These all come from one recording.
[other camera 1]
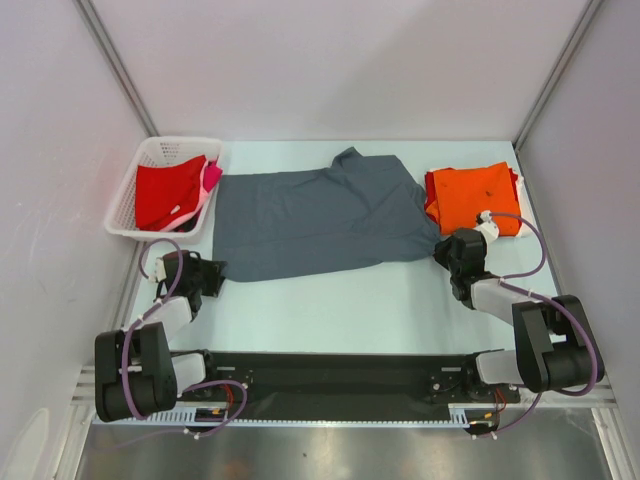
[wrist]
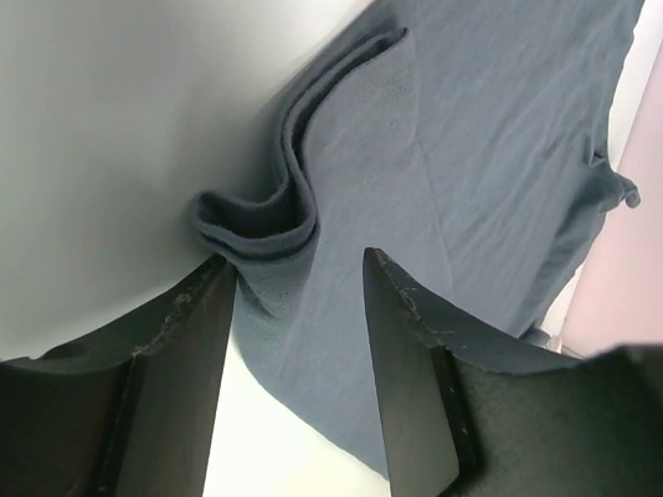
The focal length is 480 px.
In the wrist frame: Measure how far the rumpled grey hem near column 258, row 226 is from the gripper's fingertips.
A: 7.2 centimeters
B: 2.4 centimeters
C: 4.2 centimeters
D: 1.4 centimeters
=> D
